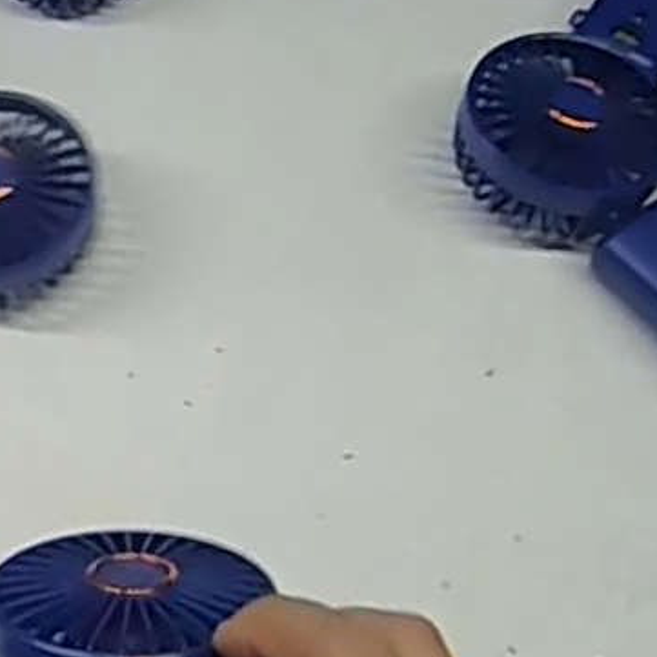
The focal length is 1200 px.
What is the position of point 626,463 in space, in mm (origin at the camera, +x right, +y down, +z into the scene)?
(114, 52, 482)

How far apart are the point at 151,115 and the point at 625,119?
20.4cm

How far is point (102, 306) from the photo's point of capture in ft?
1.606

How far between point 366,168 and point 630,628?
0.219 metres

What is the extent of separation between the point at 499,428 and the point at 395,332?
5.7 centimetres

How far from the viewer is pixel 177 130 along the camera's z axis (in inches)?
21.37

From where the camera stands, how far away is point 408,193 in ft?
1.752

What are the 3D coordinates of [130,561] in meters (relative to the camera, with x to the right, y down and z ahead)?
(-0.060, 0.071, 0.362)

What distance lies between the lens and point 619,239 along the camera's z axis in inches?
19.98

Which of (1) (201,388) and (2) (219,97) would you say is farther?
(2) (219,97)

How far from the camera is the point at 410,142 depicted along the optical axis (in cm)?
54.7

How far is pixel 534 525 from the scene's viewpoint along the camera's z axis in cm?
46.8

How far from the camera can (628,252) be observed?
0.505 meters

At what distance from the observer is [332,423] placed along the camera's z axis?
476mm

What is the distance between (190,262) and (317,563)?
0.139 metres

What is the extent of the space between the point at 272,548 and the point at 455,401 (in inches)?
3.74

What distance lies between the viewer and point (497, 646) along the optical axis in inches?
17.49

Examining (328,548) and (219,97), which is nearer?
(328,548)

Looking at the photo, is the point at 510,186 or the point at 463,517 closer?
the point at 463,517

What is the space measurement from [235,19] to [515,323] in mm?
202

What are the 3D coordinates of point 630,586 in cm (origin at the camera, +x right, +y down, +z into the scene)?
(11.1, 9.6, 46.5)
